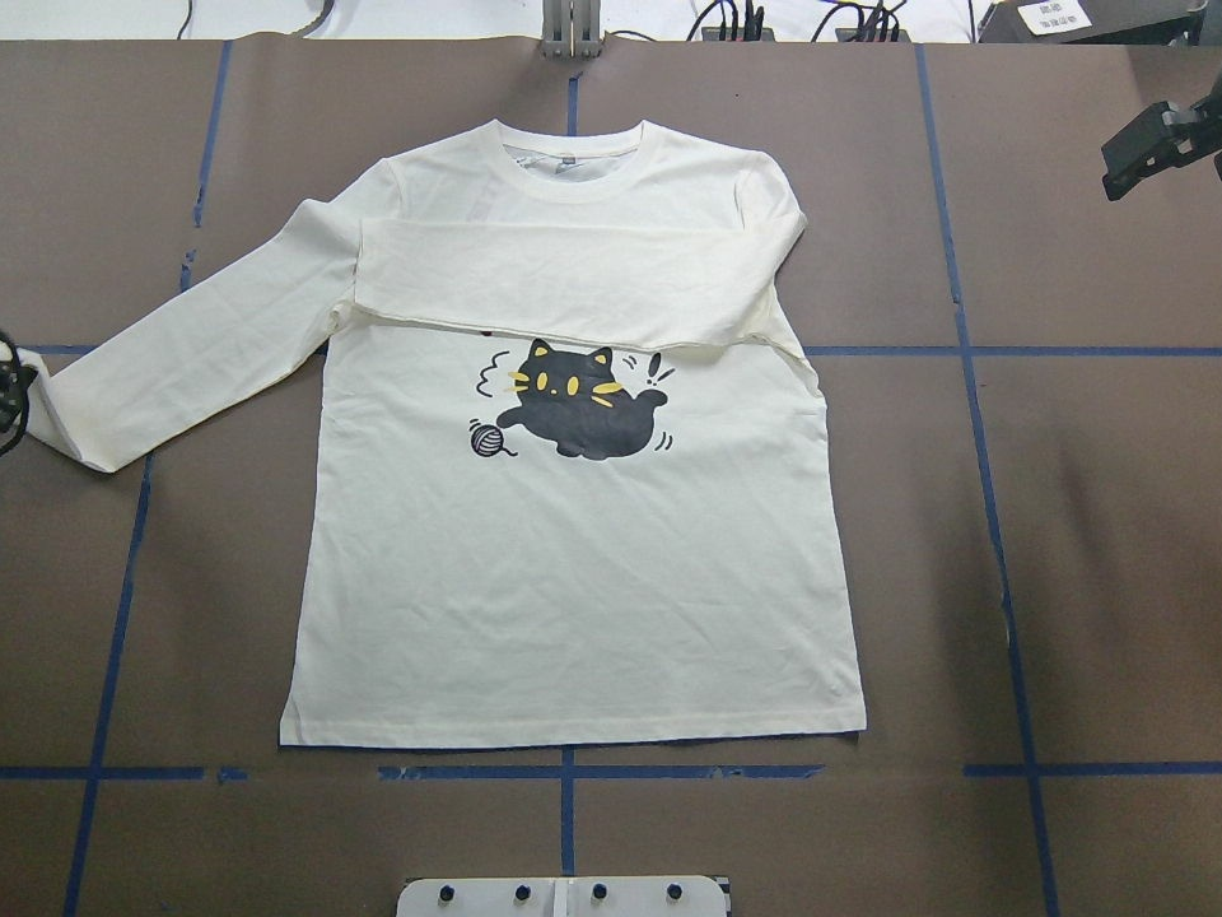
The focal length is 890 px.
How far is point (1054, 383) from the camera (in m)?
0.891
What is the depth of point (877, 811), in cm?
74.8
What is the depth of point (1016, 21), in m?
1.107
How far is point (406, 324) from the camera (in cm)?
90.1
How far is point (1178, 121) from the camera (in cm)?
59.2
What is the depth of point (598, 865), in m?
0.731
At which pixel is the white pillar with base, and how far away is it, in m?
(564, 895), 0.699 m
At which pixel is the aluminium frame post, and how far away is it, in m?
(570, 28), 0.991 m
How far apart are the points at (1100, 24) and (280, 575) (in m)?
1.154
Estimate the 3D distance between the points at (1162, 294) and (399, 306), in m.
0.795
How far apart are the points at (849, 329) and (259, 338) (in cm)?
59.8
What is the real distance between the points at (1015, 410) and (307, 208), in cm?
74.9
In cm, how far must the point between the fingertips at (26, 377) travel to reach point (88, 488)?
11.7
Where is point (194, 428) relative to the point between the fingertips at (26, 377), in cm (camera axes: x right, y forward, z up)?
11.7, 7.1, -4.3
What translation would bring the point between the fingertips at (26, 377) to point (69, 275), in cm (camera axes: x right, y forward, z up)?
-4.5, 14.2, 11.9
